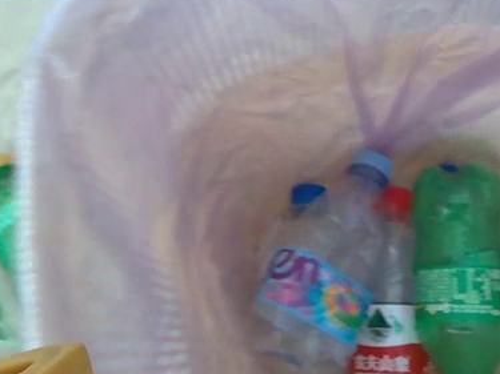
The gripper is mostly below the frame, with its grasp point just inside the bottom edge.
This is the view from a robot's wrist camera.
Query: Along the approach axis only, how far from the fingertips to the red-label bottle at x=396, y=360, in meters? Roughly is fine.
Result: Something like 0.18 meters.
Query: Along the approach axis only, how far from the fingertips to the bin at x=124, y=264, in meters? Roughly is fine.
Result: Something like 0.07 meters.
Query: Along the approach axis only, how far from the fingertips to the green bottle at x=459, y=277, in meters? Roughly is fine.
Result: Something like 0.18 meters.
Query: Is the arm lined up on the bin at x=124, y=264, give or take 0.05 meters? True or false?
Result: False
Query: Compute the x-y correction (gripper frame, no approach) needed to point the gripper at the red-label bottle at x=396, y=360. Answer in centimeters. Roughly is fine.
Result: It's 6 centimeters right and 19 centimeters down.
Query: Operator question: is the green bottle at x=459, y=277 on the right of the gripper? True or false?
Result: True
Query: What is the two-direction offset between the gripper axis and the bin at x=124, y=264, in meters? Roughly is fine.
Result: It's 0.06 meters left and 0.03 meters down in the gripper's frame.
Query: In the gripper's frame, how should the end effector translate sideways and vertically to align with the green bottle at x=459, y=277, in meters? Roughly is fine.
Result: It's 0.09 meters right and 0.12 meters down.
